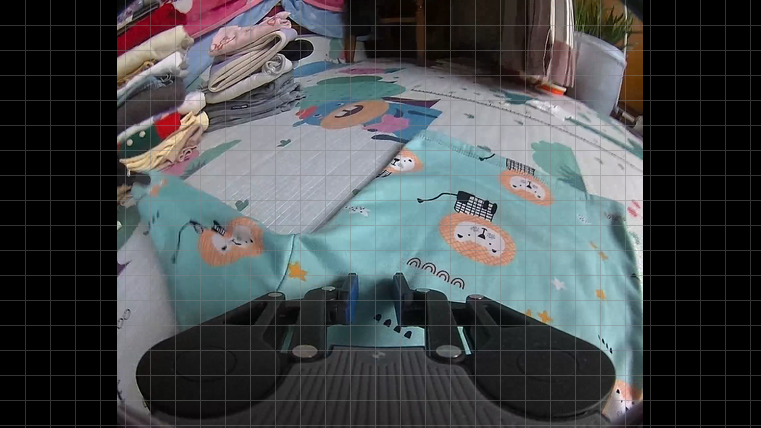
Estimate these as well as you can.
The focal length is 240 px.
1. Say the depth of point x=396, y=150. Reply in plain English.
Seen from the camera, point x=396, y=150 lies at a depth of 31.8 centimeters.
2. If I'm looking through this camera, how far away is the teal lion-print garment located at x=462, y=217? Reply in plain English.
The teal lion-print garment located at x=462, y=217 lies at roughly 22.2 centimeters from the camera.
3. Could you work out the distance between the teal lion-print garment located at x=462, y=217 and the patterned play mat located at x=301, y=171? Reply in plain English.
A string stretched from the teal lion-print garment located at x=462, y=217 to the patterned play mat located at x=301, y=171 would measure 20.0 centimeters.
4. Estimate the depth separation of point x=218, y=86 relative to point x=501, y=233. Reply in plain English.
From the camera, point x=218, y=86 is more distant than point x=501, y=233 by 15.9 centimeters.
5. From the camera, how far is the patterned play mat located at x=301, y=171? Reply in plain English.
From where the picture was taken, the patterned play mat located at x=301, y=171 is about 29.3 centimeters away.
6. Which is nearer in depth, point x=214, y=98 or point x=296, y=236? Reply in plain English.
Between point x=214, y=98 and point x=296, y=236, the one closer to the camera is point x=296, y=236.
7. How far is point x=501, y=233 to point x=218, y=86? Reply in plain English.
The estimated distance from point x=218, y=86 to point x=501, y=233 is 55.4 centimeters.
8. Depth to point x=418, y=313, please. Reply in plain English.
In this image, the depth of point x=418, y=313 is roughly 9.6 centimeters.
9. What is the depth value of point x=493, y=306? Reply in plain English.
Point x=493, y=306 is at a depth of 7.9 centimeters.
